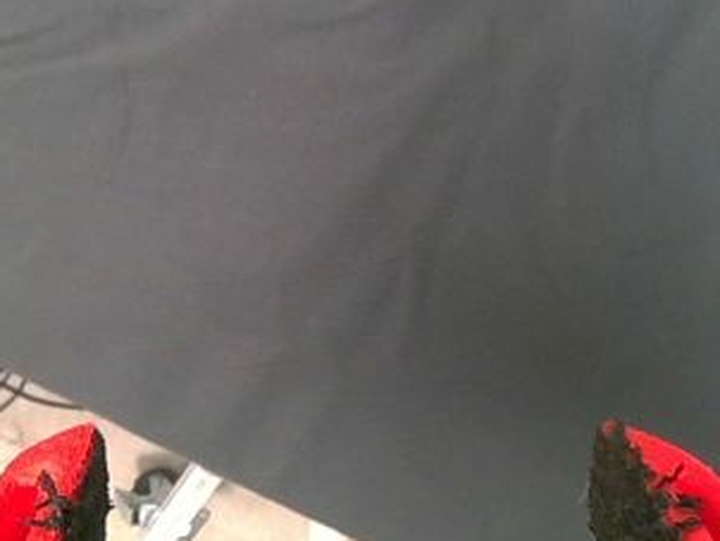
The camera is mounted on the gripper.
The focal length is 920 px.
**Is the spot at pixel (196, 311) at less than 10 cm from the camera? Reply YES or NO.**
NO

**does the camera sit more than 20 cm from the spot at pixel (75, 449)
Reply YES or NO.**
NO

**Give me the range from the camera to the spot at pixel (513, 315). I need it in centimetres. A rough figure will do.**
25 cm

